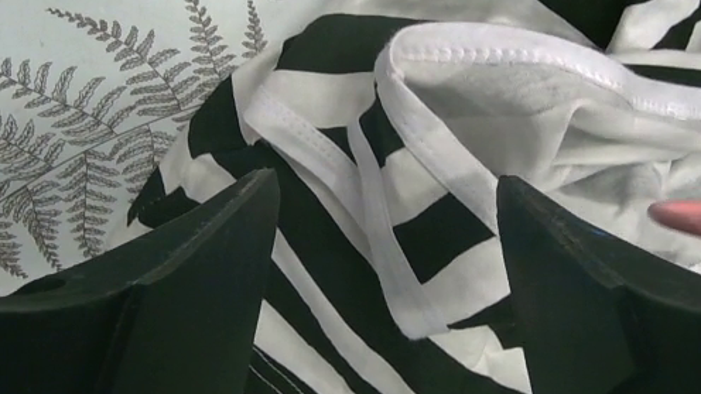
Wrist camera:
Is the striped fabric at (387, 342) less than 0.049 metres away from the gripper tips or not?
A. Yes
B. No
Answer: B
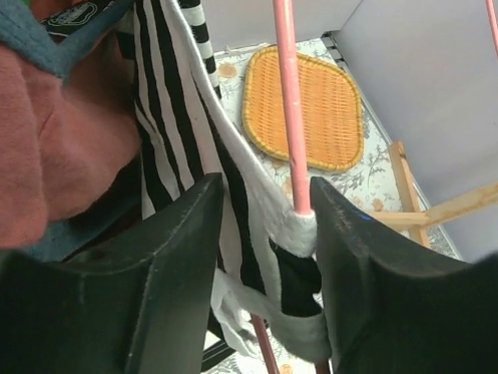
Is the striped fabric at (267, 276) less than 0.046 metres away from the gripper tips or not?
A. No
B. Yes
Answer: B
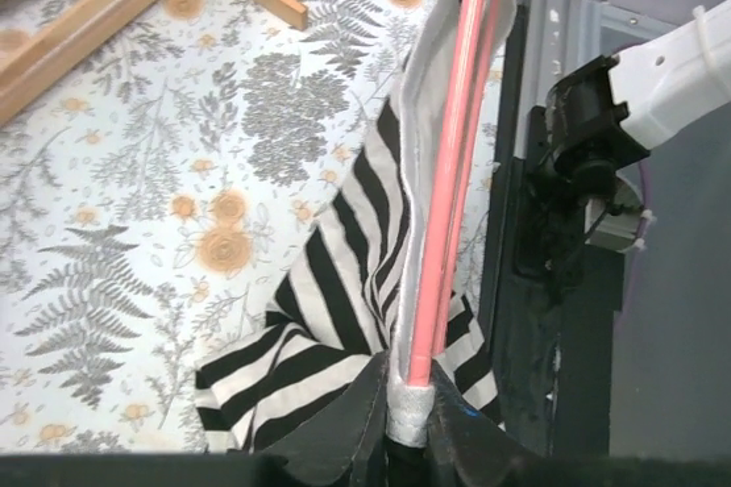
Is the striped fabric at (332, 312) less than 0.14 metres away from the gripper tips or not?
A. No
B. Yes
Answer: A
